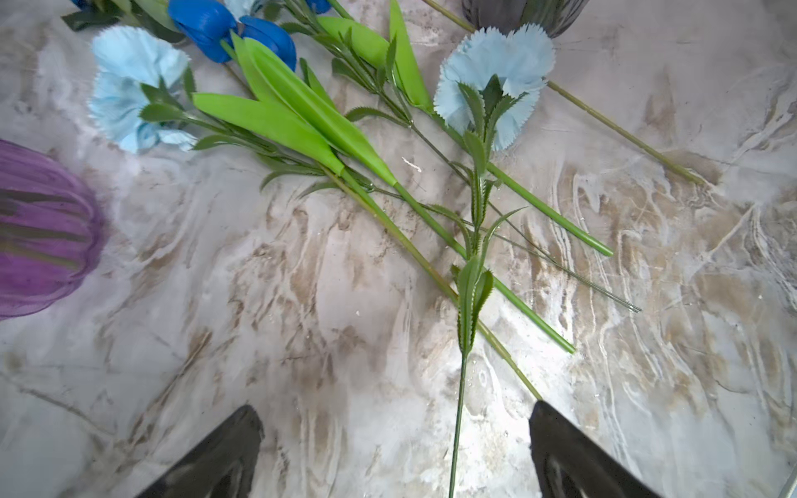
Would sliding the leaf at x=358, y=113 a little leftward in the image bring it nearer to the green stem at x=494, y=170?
no
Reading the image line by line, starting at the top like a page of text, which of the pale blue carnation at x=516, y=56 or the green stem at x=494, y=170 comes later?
the green stem
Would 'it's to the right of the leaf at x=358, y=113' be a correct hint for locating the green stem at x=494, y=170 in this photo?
yes
